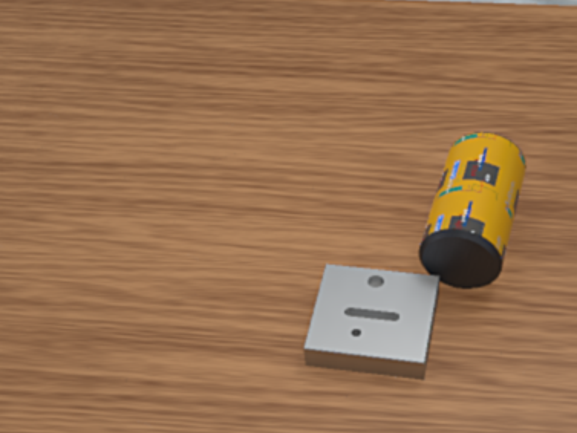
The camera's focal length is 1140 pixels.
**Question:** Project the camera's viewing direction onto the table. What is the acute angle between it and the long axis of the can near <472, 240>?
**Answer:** 21 deg

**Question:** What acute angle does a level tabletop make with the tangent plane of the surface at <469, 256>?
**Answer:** 90 deg

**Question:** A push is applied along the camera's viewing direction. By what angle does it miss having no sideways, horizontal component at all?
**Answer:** 45 deg

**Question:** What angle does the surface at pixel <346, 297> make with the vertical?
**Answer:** 90 deg

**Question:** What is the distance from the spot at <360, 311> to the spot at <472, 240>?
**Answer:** 10 centimetres

